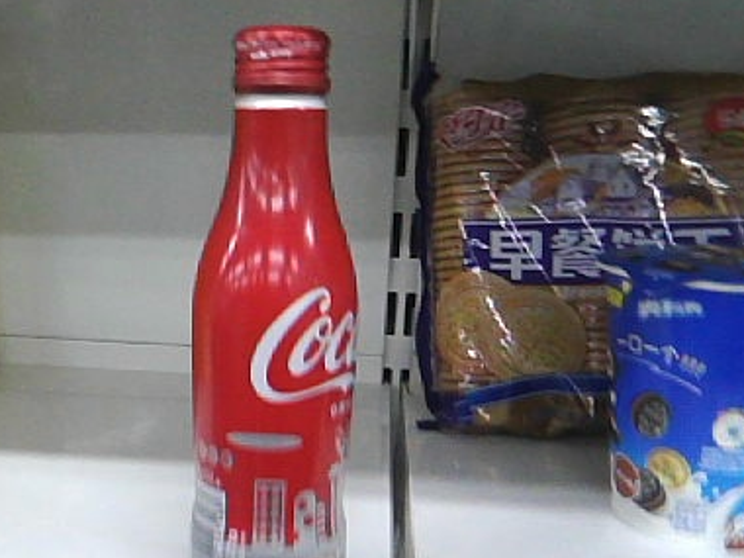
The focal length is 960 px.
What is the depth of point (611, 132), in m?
0.492
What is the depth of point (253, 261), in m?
0.275
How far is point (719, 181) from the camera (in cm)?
48.5
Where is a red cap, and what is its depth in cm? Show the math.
Position in the image: (282, 57)
Edges: (235, 59), (325, 59)
Apparent size = 325 - 235 = 90 px
Physical size ≈ 2.5 cm
Distance from the camera = focal length * physical size / apparent size = 960 * 2.5 / 90 = 26.7 cm
